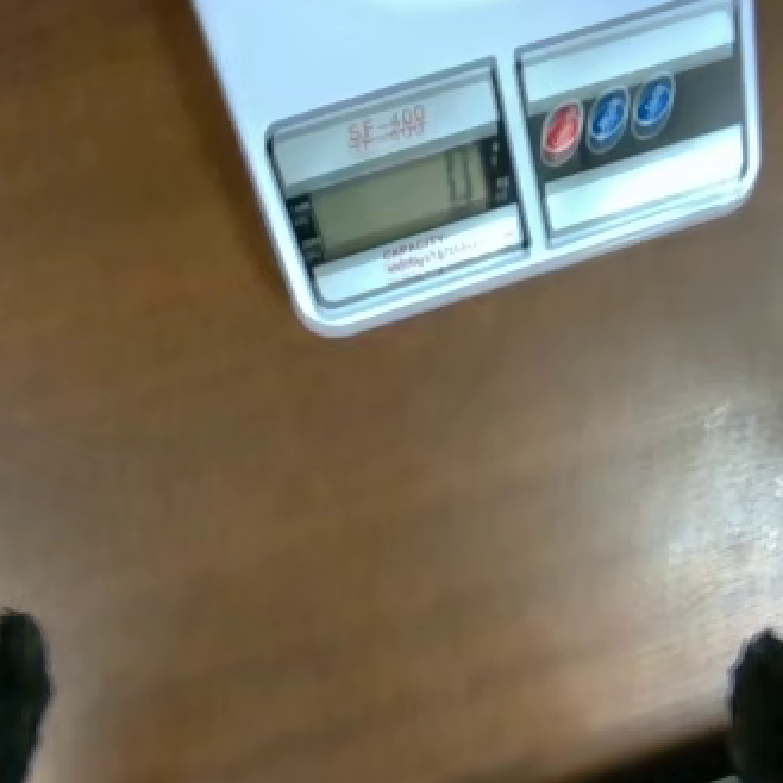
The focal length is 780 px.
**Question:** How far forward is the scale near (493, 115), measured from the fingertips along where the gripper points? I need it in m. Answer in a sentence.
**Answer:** The approach-axis offset between the TCP and the scale is 0.163m.

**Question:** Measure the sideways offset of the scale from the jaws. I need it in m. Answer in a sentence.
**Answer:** Seen from the wrist camera, the scale is offset from the fingertips by 0.026m to the right.

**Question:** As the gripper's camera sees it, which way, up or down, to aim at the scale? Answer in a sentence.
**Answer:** In the camera picture, the jaws need to travel toward the scale by going up.

